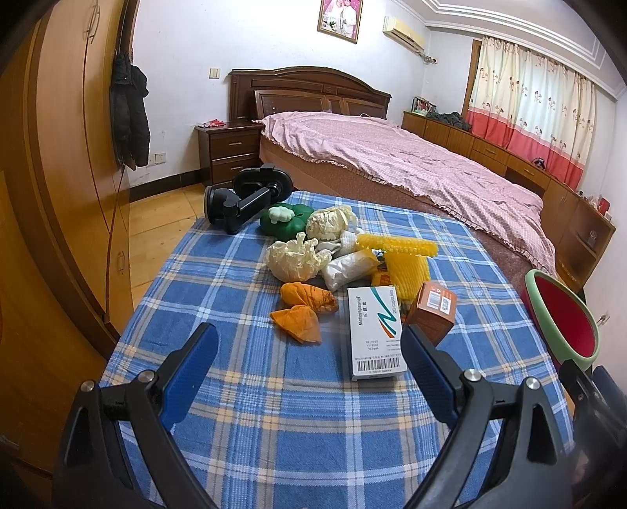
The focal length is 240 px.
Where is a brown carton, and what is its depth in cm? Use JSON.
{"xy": [432, 311], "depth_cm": 20.5}
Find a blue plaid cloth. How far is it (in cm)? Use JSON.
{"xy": [279, 430], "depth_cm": 15.4}
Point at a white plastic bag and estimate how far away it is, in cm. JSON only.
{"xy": [292, 260], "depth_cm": 26.2}
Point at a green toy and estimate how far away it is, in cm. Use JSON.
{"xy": [286, 232], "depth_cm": 33.7}
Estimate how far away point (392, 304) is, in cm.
22.0
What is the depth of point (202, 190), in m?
1.745
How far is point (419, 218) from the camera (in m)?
0.472
